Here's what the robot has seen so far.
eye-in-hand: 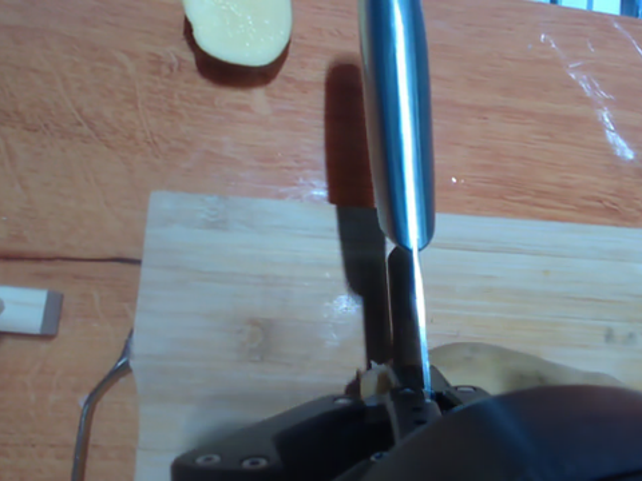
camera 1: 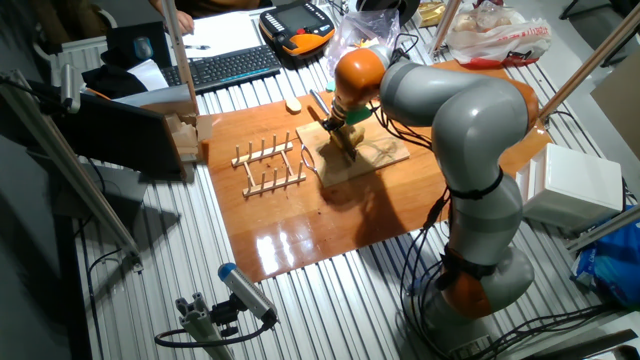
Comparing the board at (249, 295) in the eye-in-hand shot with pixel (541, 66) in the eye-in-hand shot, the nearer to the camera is the board at (249, 295) in the eye-in-hand shot.
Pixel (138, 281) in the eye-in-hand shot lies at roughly 28 centimetres from the camera.
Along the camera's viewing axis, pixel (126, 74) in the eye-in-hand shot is 30 centimetres out.
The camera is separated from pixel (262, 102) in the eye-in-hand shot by 30 centimetres.
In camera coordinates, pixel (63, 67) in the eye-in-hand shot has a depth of 30 centimetres.
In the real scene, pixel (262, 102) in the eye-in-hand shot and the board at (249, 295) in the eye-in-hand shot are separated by 10 centimetres, point to point.
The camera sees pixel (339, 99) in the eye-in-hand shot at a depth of 31 centimetres.
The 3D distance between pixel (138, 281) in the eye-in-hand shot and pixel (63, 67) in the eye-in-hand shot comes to 11 centimetres.
